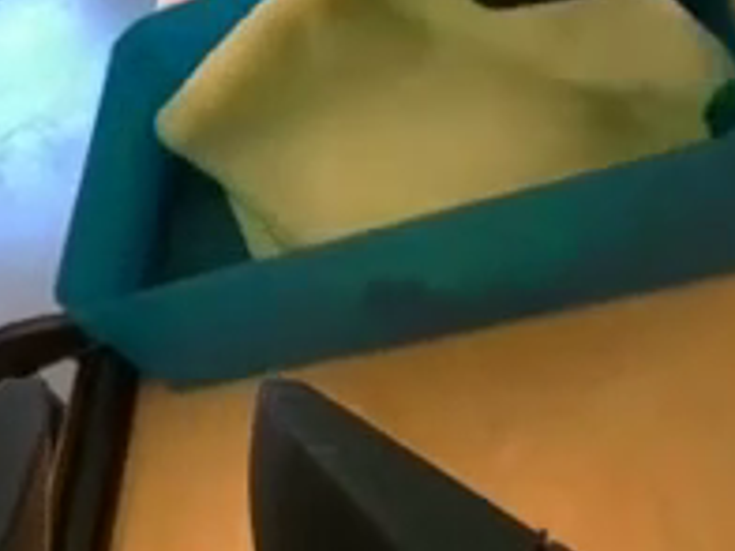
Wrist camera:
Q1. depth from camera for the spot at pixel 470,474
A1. ~43 centimeters

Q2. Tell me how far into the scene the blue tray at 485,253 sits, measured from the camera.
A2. ~43 centimeters

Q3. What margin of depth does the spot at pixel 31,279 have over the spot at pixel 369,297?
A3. ~155 centimeters

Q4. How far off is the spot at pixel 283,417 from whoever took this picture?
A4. ~10 centimeters

